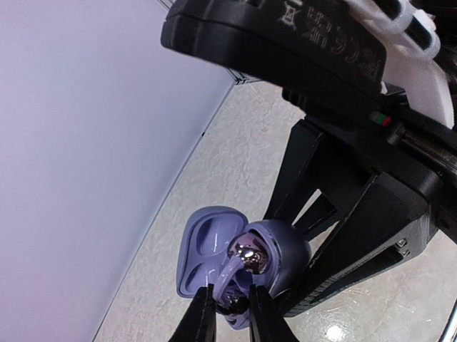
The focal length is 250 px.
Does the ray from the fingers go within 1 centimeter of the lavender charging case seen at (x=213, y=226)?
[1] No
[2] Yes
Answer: [1] No
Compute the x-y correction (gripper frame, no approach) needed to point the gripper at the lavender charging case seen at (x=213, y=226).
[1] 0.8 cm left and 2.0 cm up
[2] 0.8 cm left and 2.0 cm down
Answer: [1] 0.8 cm left and 2.0 cm up
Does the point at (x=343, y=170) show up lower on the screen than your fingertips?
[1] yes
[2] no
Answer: [2] no
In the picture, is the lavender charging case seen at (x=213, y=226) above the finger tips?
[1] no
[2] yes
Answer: [2] yes
